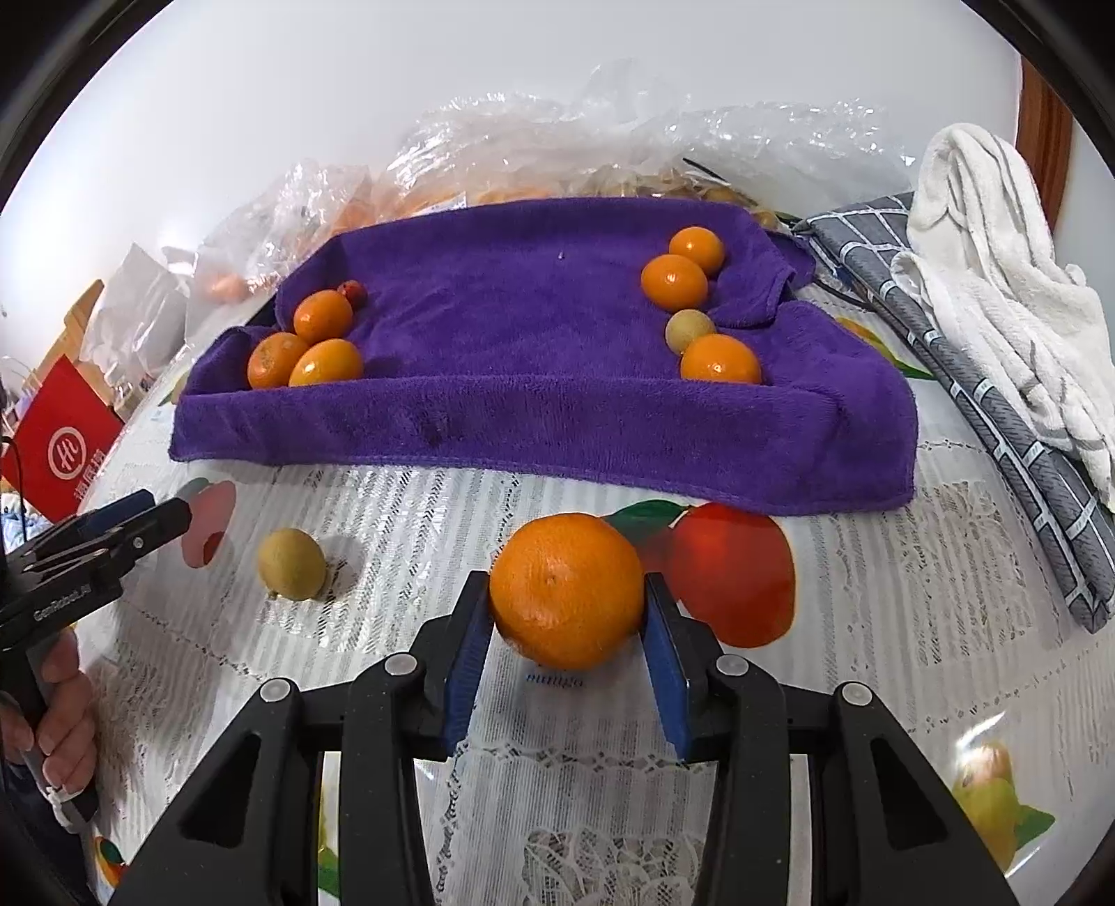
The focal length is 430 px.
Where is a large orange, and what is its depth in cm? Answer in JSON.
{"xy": [566, 577], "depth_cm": 9.7}
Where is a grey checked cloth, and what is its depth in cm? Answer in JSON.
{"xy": [857, 240], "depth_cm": 20.5}
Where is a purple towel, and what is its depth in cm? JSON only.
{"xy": [509, 334], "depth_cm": 21.3}
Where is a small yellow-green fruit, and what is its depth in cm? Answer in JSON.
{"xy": [288, 561], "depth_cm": 12.5}
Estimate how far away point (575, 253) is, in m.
0.265
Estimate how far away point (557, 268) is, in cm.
25.3
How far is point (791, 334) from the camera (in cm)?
16.0
